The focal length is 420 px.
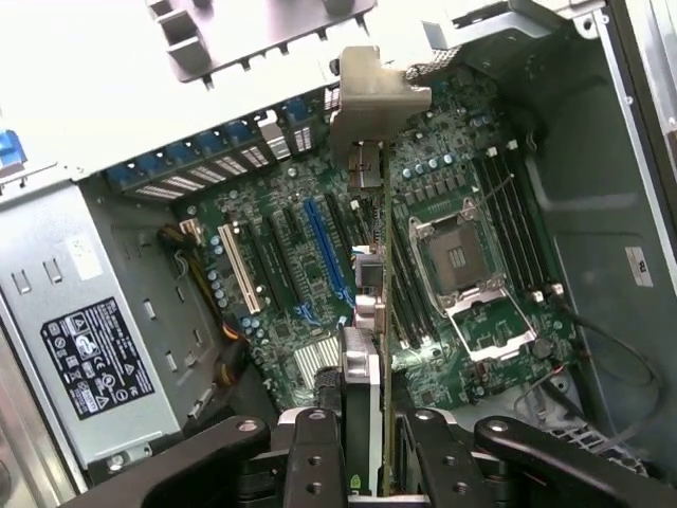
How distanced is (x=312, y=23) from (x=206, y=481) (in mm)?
410

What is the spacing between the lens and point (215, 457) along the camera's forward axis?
3.46 inches

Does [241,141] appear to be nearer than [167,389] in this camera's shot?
No

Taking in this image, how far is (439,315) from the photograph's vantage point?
15.80 inches

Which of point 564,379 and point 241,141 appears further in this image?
point 564,379

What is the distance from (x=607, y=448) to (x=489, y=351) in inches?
4.75

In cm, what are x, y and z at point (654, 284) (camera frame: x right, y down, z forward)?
(22.2, 1.7, 28.9)

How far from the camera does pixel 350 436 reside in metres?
0.126

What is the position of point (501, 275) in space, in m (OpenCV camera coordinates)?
(0.158, 0.016, 0.399)

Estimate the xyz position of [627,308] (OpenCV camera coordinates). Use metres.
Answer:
(0.229, 0.039, 0.325)

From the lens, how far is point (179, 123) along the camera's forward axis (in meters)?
0.237

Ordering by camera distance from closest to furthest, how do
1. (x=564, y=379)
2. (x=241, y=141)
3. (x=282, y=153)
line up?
(x=241, y=141), (x=282, y=153), (x=564, y=379)

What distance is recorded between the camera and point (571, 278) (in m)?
0.391

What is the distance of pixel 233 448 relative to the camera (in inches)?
3.60

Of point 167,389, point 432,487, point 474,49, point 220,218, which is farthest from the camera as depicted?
point 220,218

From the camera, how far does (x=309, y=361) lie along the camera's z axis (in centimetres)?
39.5

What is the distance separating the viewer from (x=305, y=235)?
0.392 metres

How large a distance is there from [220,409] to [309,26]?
0.347m

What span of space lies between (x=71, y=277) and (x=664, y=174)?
36.4 cm

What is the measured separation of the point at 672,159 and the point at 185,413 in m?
0.343

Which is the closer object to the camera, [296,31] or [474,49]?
[474,49]

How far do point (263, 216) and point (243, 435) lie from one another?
11.83 inches

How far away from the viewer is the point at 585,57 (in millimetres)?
265
